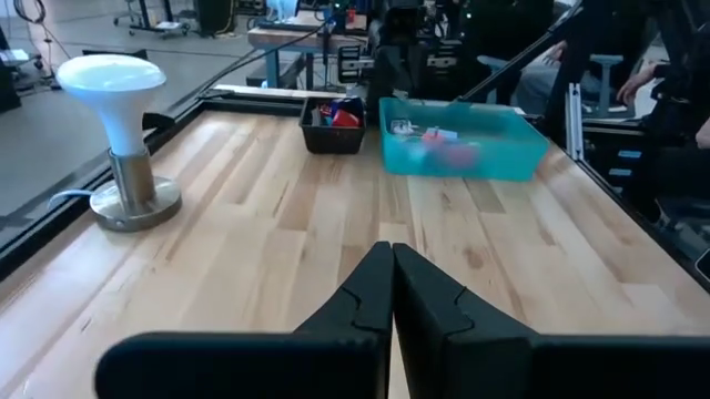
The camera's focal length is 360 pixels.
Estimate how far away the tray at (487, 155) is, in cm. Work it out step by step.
True size ≈ 26.2 cm
Opposite edges: (381, 135), (548, 145)
Size in pixels = √((548 − 381)² + (145 − 135)²) = 167 px
Depth = focal length × true size ÷ size in pixels = 360 × 26.2 ÷ 167 = 56.5 cm
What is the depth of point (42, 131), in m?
2.518
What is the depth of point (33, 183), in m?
1.970
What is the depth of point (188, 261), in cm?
38.8
